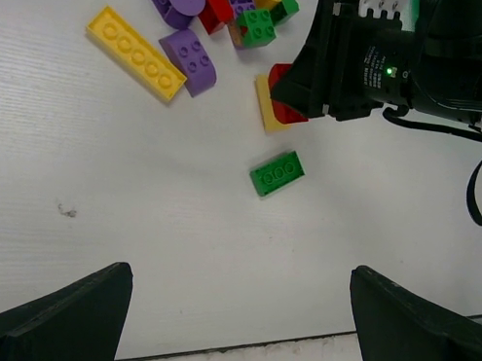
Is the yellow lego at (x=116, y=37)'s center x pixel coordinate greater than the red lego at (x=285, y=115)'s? No.
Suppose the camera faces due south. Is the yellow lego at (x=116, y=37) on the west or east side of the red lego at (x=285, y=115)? East.
